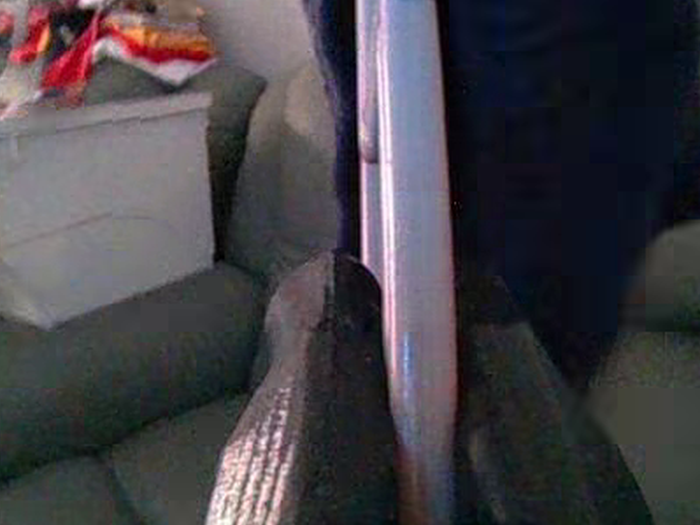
**Question:** Is the separation between the spot at column 130, row 148 and the camera under 220 centimeters? True or false?
**Answer:** True

**Question:** Determine the distance from the spot at column 137, row 176 to the spot at column 107, row 208.
**Answer:** 5.9 centimeters

**Question:** checking depth order, the spot at column 593, row 441 or the spot at column 137, row 176 nearer the camera?
**Answer:** The spot at column 593, row 441

**Question:** Please report the distance between the lens and the spot at column 107, row 208.
**Answer:** 93.1 centimeters

